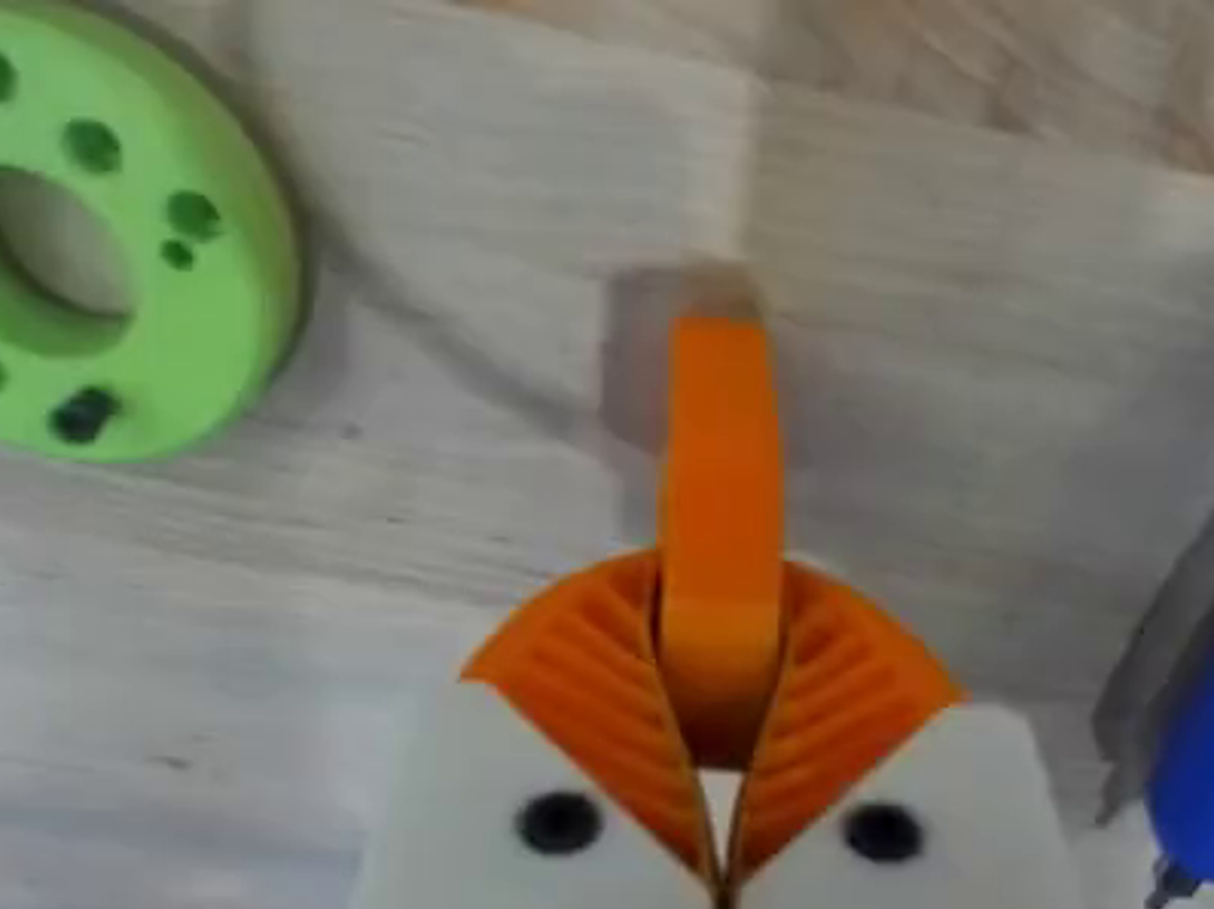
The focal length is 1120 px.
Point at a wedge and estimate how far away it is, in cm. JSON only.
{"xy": [721, 501], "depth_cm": 18.8}
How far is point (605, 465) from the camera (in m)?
0.256
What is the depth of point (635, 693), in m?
0.172
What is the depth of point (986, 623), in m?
0.279
